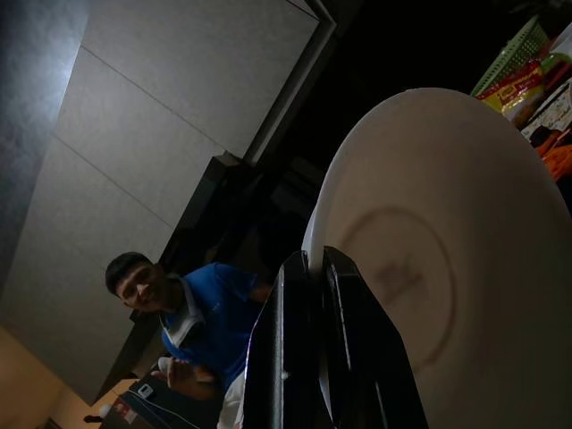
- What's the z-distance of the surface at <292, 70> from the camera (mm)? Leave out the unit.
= 1192
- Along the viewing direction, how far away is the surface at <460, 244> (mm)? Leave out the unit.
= 172
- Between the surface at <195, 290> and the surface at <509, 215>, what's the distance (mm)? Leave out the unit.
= 1183
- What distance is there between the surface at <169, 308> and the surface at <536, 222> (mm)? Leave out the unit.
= 1201
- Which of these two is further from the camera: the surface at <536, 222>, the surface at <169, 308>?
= surface at <169, 308>
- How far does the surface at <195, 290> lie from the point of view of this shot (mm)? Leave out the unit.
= 1245
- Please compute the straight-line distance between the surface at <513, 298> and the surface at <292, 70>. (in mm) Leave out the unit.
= 1139
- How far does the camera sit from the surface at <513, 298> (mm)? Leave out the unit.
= 172
